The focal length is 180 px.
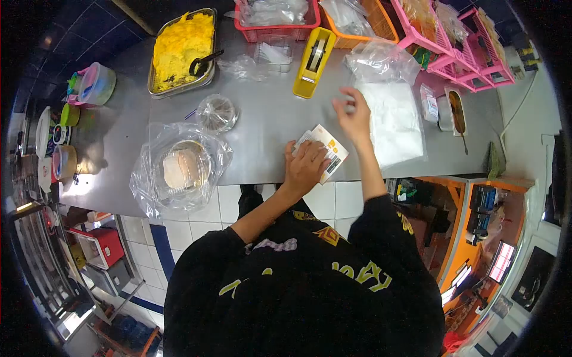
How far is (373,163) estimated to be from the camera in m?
0.33

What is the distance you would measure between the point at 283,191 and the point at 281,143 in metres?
0.15

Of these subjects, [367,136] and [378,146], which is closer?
[367,136]

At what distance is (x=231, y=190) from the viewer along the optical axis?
129.6 cm

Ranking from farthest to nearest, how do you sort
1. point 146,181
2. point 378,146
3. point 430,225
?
point 430,225 → point 378,146 → point 146,181

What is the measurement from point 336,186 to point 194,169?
3.808ft

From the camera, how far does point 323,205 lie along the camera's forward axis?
1.35 metres

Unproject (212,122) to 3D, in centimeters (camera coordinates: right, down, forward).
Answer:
(-15.5, -11.4, 34.9)

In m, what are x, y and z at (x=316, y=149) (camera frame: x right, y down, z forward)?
(0.067, -0.061, 0.404)

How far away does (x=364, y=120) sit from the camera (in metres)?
0.32

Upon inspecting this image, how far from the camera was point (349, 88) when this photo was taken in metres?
0.34

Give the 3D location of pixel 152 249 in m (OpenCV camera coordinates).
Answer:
(-1.343, 0.715, 1.361)

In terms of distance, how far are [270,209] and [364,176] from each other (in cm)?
20.5

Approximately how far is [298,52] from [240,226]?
0.50 metres

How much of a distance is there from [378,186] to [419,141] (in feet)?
1.02

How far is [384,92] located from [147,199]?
65.8 cm

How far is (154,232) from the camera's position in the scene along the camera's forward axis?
52.58 inches

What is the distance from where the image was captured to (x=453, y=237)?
1.982ft

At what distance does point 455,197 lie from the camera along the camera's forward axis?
639mm

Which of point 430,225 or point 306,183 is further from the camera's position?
point 430,225

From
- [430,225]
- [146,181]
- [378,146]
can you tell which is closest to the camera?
[146,181]

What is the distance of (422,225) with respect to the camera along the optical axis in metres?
1.00

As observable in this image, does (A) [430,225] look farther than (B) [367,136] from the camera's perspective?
Yes
